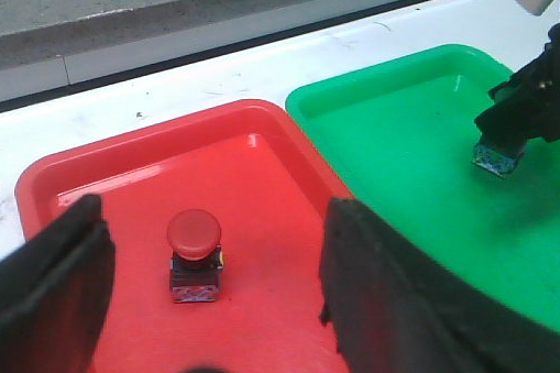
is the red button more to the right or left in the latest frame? left
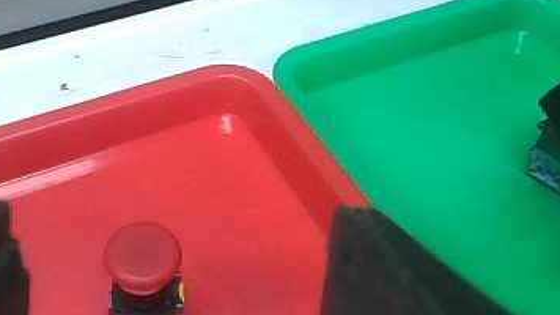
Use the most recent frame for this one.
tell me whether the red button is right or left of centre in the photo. left
